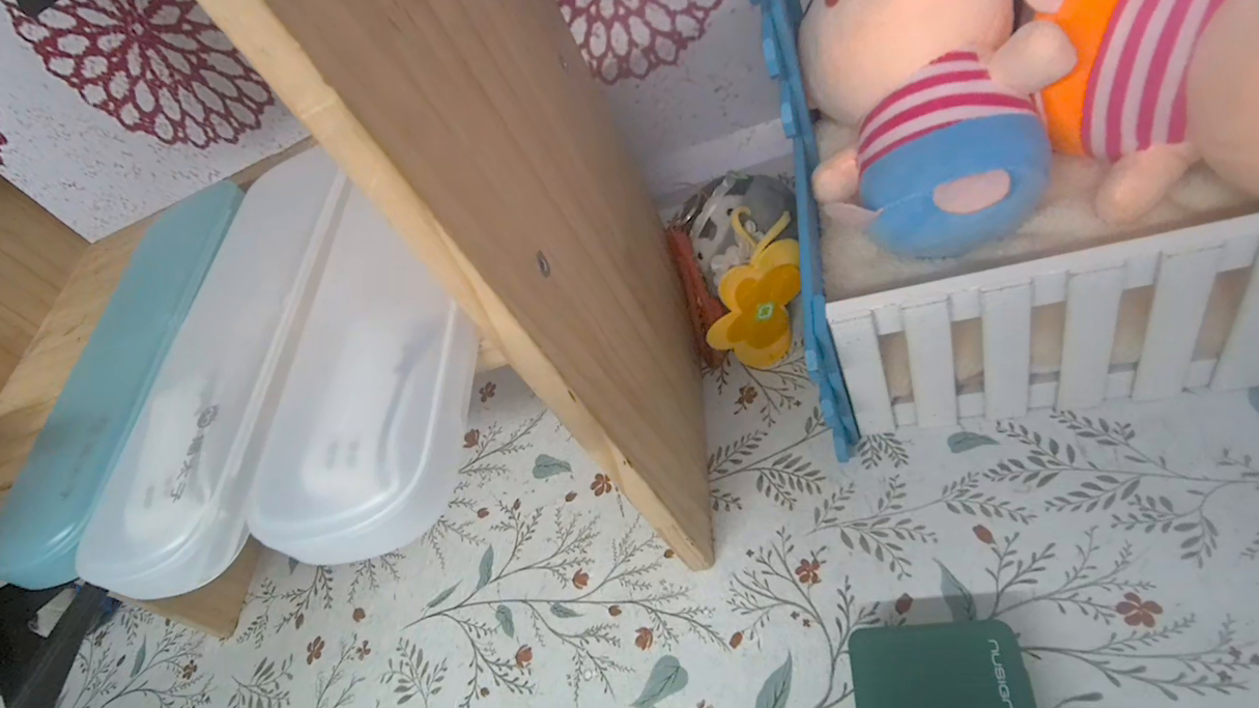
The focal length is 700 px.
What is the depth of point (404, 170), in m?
0.194
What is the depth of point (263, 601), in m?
0.547
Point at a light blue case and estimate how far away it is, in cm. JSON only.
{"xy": [57, 490], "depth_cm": 29.8}
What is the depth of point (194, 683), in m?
0.532
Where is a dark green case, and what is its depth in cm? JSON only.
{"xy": [941, 677], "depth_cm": 30.1}
